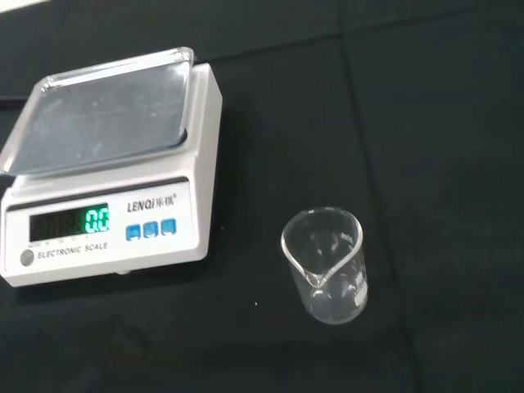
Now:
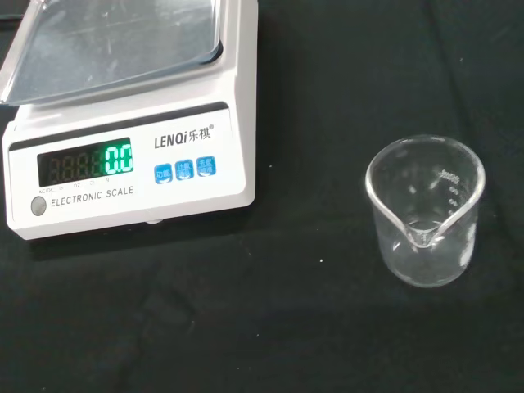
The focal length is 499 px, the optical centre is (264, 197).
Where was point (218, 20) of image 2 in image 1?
[184, 114]
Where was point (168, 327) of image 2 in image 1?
[128, 358]
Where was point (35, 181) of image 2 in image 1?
[26, 237]
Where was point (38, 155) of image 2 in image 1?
[30, 216]
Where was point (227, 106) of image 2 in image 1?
[187, 180]
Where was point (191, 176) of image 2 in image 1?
[155, 235]
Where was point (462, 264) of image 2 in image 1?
[357, 304]
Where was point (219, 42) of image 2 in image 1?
[184, 131]
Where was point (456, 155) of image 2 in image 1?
[347, 221]
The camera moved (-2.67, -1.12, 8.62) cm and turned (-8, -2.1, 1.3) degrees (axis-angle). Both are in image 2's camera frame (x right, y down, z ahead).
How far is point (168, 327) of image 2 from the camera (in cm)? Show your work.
Match in image 1: (128, 358)
Lens distortion: small
Without the rotation = (128, 358) rotated by (8, 2.1, -1.3) degrees = (155, 286)
Disparity in y = 286 - 327 = -41 px
Pixels from centre = 286 - 197 = 89 px
Depth = (focal length × move down - pixels from centre × move ahead) / disparity = (499 × (-1.12) - 89 × 8.62) / (-41) = (-558.88 - 767.18) / (-41) = -1326.06 / (-41) = 32.3 cm
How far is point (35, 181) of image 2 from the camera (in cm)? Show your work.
Match in image 1: (26, 237)
Lens distortion: small
Without the rotation = (26, 237) rotated by (8, 2.1, -1.3) degrees = (49, 172)
Disparity in x = 49 - 35 = 14 px
Pixels from centre = 49 - 264 = -215 px
Depth = (focal length × move right - pixels from centre × move ahead) / disparity = (499 × (-2.67) - (-215) × 8.62) / 14 = (-1332.33 - (-1853.3)) / 14 = 520.97 / 14 = 37.2 cm
